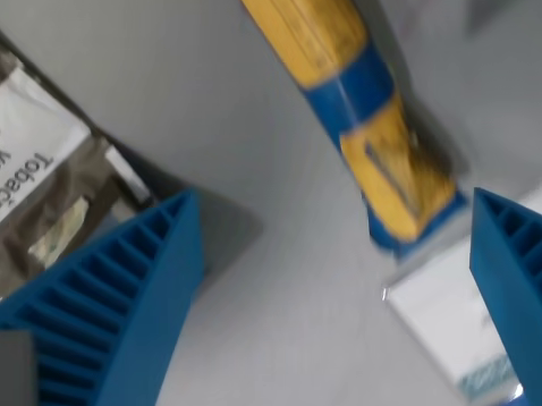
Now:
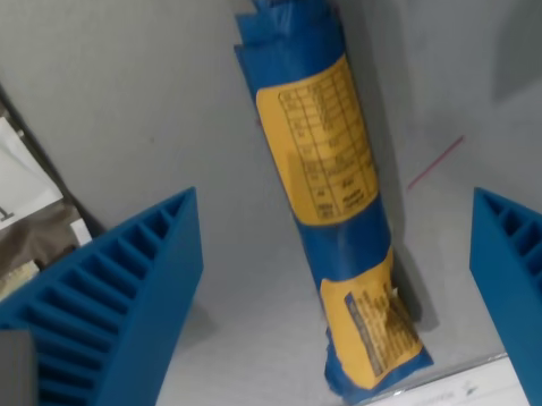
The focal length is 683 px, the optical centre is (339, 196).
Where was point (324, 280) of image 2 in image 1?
[341, 136]
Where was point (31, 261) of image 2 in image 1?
[80, 198]
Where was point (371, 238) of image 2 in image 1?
[371, 80]
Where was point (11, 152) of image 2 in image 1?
[34, 99]
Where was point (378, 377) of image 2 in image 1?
[417, 223]
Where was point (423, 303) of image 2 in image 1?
[451, 153]
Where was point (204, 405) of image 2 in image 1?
[273, 303]
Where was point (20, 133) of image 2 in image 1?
[37, 78]
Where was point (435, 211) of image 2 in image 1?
[435, 51]
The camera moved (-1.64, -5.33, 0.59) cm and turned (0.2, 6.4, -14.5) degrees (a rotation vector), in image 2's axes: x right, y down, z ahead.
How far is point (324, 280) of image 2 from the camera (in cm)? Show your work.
In image 1: (341, 136)
Lens distortion: small
With the camera's turn undone = (341, 136) rotated by (-0.2, -6.4, 14.5) degrees = (280, 131)
Shift in y = 131 − 280 = -149 px
Pixels from centre = 131 − 196 = -65 px
Depth = (focal length × move down − pixels from centre × move ahead) ÷ shift = (683 × (-5.33) − (-65) × 0.59) ÷ (-149) = (-3640.39 − (-38.35)) ÷ (-149) = -3602.04 ÷ (-149) = 24.2 cm
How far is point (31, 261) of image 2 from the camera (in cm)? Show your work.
In image 1: (80, 198)
Lens distortion: small
With the camera's turn undone = (80, 198) rotated by (-0.2, -6.4, 14.5) degrees = (-3, 122)
Shift in y = 122 − 261 = -139 px
Pixels from centre = 122 − 196 = -74 px
Depth = (focal length × move down − pixels from centre × move ahead) ÷ shift = (683 × (-5.33) − (-74) × 0.59) ÷ (-139) = (-3640.39 − (-43.66)) ÷ (-139) = -3596.73 ÷ (-139) = 25.9 cm
